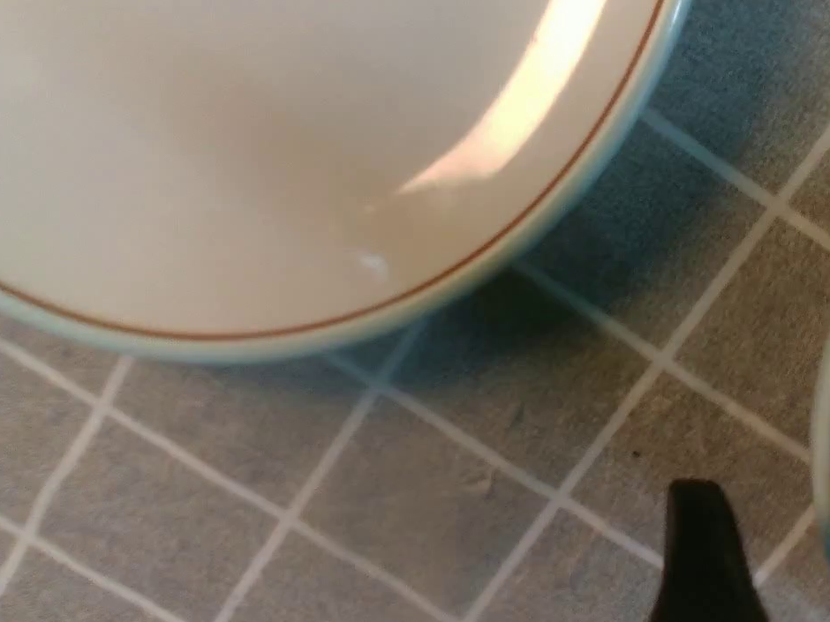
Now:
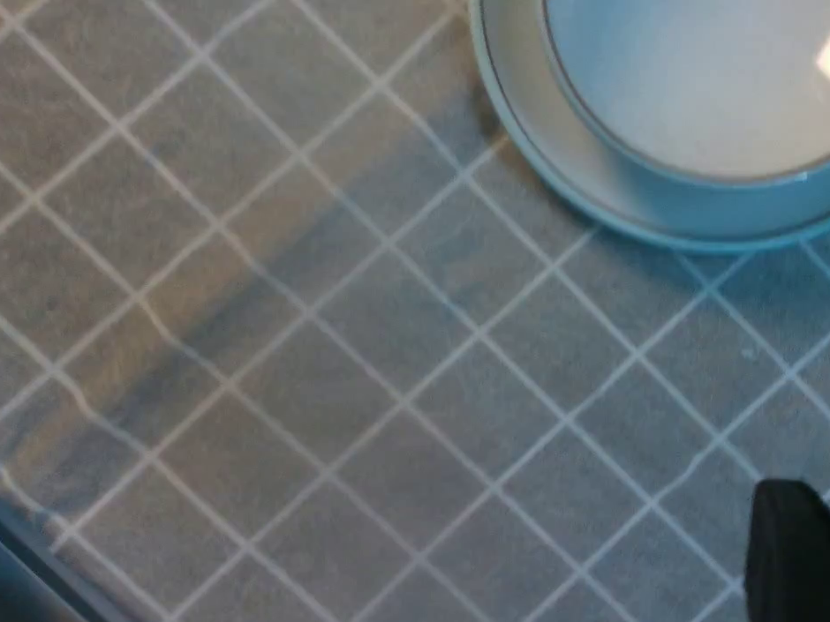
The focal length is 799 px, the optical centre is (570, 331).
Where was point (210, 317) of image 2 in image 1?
out of view
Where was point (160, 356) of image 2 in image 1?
out of view
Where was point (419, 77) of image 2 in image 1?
out of view
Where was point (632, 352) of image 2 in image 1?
[284, 512]
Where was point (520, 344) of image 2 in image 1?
[103, 535]
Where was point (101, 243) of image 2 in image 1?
out of view
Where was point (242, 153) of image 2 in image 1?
out of view
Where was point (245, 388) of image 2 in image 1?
out of view
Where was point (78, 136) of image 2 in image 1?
out of view
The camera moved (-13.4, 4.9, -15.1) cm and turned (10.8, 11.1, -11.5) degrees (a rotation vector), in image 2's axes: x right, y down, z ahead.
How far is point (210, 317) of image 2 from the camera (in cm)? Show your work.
Match in image 1: out of view, so can't triangulate
Estimated depth ≈ 28.9 cm
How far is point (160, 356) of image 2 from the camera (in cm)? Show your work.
Match in image 1: out of view, so can't triangulate
Estimated depth ≈ 28.8 cm
